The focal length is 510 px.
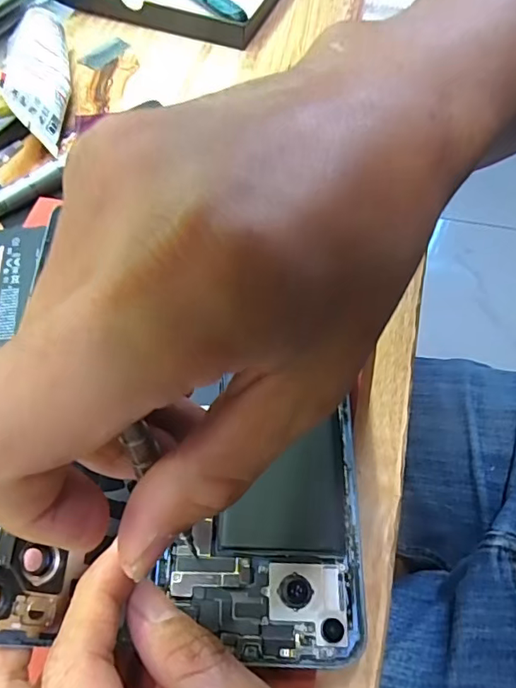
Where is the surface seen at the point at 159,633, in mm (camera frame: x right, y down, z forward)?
(-29, 85, 140)

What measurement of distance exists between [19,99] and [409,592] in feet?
1.410

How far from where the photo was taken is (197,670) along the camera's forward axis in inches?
5.15

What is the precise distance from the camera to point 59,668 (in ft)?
0.382

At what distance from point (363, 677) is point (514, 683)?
0.647ft

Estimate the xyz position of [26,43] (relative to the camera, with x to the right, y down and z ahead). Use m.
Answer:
(-0.146, -0.186, 0.334)

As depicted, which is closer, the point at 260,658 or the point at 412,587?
the point at 260,658

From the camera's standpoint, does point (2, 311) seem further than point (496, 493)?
No

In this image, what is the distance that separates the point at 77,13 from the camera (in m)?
0.410

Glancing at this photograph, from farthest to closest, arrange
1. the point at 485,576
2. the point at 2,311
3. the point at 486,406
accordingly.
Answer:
the point at 486,406 > the point at 485,576 > the point at 2,311

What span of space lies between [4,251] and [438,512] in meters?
0.365

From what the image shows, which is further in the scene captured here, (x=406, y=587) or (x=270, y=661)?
(x=406, y=587)

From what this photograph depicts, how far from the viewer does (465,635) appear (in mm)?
314

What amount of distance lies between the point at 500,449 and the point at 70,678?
372mm

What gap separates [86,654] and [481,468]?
354mm

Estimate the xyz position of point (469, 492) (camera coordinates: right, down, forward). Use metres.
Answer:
(0.166, 0.118, 0.397)

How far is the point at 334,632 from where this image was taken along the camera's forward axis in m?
0.171

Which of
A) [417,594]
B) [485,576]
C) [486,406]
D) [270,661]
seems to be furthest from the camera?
[486,406]

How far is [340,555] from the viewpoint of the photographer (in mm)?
190

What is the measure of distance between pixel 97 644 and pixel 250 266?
10.9 centimetres

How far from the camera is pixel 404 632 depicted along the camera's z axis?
344 mm

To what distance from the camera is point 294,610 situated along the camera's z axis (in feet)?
0.580

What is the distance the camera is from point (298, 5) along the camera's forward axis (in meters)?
0.425
